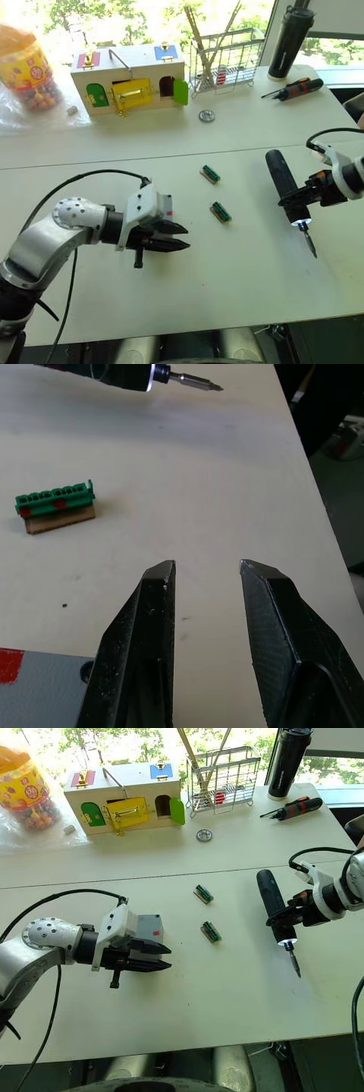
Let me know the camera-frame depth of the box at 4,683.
Around 4.0 inches.
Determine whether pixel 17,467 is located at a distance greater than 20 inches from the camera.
No.
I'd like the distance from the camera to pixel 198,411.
Around 12.1 inches.
